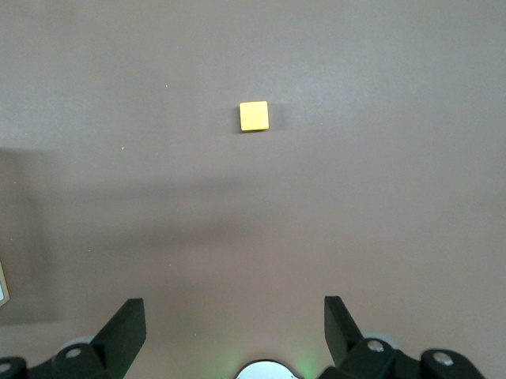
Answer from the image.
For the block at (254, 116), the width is 5.3 cm.
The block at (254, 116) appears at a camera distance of 55.8 cm.
